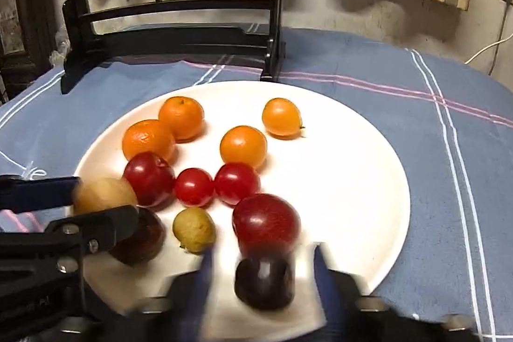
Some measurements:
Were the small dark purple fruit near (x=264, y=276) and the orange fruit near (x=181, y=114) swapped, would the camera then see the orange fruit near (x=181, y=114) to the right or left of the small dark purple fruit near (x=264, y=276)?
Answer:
Right.
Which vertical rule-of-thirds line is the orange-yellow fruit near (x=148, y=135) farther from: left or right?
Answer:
Right.
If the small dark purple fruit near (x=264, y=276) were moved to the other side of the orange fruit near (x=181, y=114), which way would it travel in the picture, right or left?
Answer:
Left.
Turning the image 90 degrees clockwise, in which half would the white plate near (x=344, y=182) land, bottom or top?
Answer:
Bottom.
